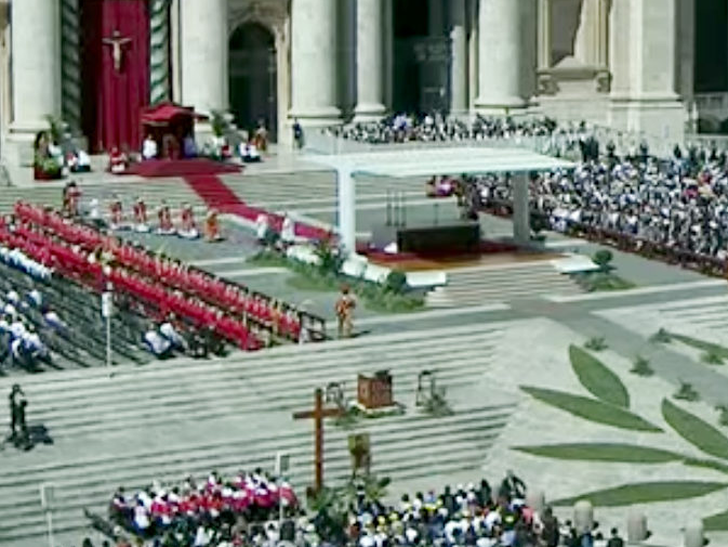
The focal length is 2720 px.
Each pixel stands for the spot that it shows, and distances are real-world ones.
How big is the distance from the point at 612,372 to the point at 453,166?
1009cm

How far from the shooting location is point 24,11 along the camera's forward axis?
7708cm

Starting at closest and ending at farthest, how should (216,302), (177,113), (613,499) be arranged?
(613,499), (216,302), (177,113)

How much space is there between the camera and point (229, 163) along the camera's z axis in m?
77.5

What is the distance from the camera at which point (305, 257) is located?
64695 millimetres

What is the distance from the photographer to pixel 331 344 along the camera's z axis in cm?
5618

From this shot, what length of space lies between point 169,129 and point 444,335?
20748mm

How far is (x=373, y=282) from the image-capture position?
62.7 meters

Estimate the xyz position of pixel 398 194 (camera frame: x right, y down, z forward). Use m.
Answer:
(0.95, -2.16, 74.67)

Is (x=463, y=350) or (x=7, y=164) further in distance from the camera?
(x=7, y=164)

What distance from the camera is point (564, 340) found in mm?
58401

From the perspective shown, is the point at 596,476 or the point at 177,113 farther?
the point at 177,113

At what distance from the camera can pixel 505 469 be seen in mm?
51904

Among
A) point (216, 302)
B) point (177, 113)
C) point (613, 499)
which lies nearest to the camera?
point (613, 499)

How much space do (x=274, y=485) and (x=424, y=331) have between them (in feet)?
35.2

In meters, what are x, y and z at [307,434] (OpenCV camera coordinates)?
(-1.07, 3.07, 52.06)

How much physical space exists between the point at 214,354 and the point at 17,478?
715cm

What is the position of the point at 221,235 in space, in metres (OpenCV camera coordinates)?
(-3.56, -0.95, 68.72)

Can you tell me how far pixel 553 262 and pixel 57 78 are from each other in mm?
19036

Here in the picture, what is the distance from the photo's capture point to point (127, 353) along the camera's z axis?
54.9 metres

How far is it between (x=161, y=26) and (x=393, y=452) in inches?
1245

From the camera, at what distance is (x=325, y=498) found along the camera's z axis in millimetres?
47810

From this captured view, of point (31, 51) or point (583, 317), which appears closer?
point (583, 317)
